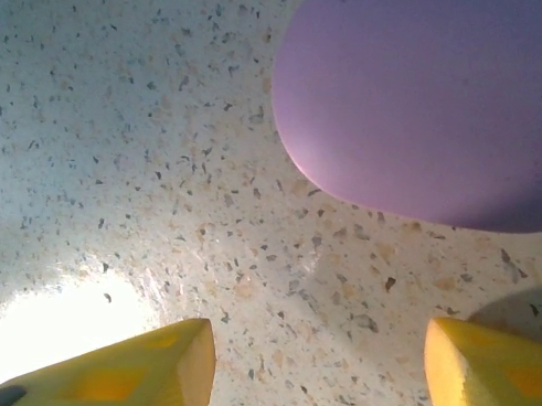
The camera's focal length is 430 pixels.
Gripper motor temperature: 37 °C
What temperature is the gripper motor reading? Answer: It reads 37 °C.
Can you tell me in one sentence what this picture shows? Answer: A smooth purple object with a rounded edge sits over a pale speckled surface, with two yellow gripper fingers reaching in from the bottom.
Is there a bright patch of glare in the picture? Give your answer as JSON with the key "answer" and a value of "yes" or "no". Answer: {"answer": "yes"}
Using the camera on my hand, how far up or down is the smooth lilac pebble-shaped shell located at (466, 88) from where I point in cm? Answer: up 5.7
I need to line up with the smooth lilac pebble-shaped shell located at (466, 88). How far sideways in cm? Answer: right 2.0
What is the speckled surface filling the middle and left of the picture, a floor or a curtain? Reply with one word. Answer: Floor
